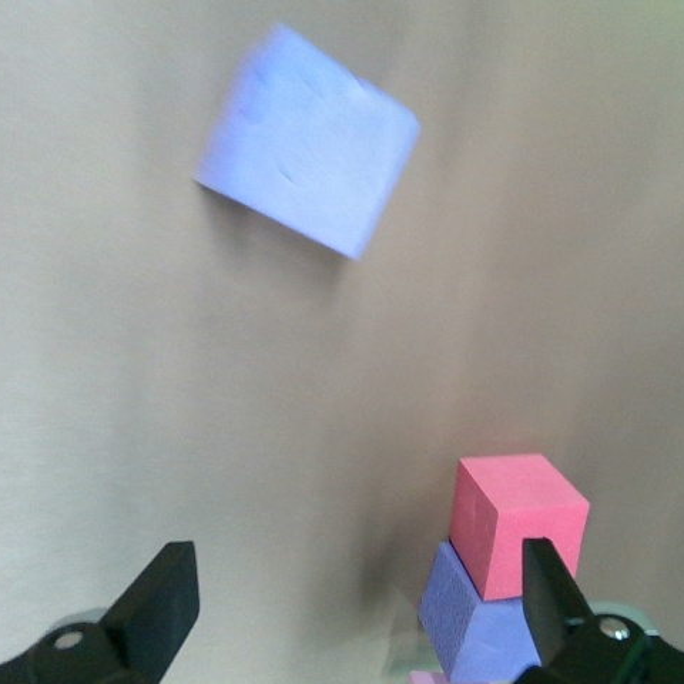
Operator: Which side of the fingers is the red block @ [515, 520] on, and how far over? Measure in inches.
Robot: 3.1 in right.
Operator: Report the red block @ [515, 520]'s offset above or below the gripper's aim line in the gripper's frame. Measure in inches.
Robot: 2.2 in down.
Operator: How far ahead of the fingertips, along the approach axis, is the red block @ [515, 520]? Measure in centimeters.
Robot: Approximately 13.6 cm.
